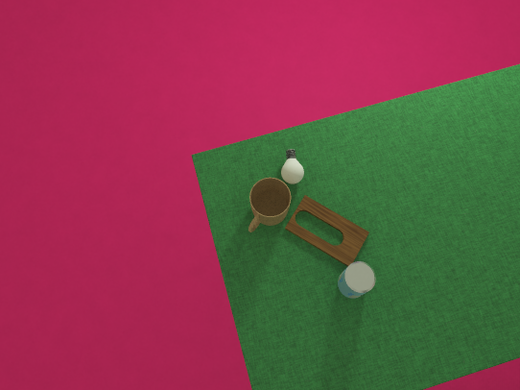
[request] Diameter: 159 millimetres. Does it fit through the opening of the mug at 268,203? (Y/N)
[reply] N.
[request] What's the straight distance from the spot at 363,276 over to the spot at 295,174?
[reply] 296 millimetres.
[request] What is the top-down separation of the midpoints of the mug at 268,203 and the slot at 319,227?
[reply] 131 millimetres.
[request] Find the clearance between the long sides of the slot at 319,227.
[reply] 42 millimetres.
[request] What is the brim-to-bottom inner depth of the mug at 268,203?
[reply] 89 millimetres.
